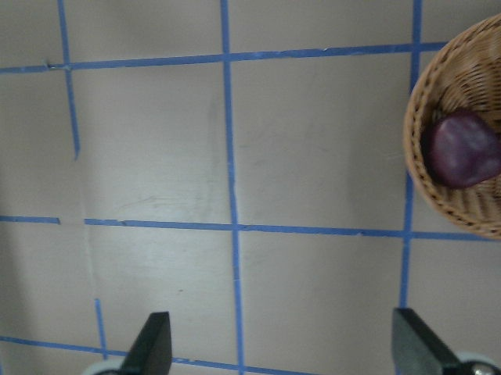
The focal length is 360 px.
whats the distance to the blue tape grid at <416, 47> from the gripper fingers
Answer in metres.
Answer:
0.400 m
